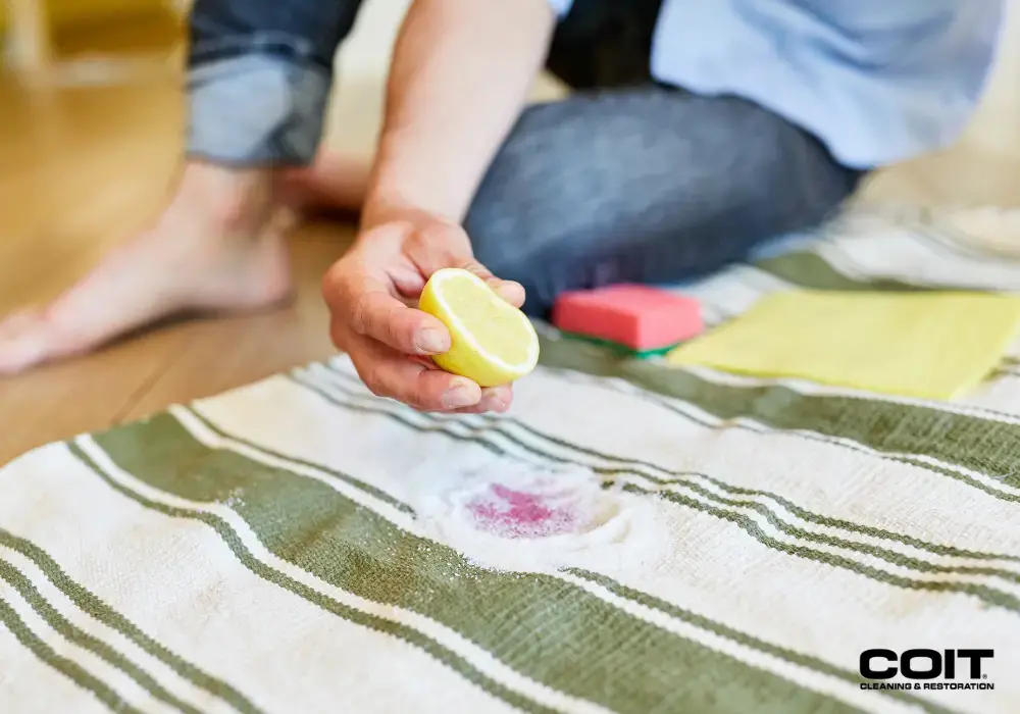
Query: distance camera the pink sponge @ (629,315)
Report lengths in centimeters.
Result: Depth: 95.6 centimeters.
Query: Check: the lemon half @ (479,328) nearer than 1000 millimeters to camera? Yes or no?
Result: Yes
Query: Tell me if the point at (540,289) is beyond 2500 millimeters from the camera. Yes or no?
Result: No
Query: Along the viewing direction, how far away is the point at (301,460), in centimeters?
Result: 83.5 centimeters.
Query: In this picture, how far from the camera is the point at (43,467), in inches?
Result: It's roughly 32.4 inches from the lens.
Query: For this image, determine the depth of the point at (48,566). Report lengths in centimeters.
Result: 74.4 centimeters.
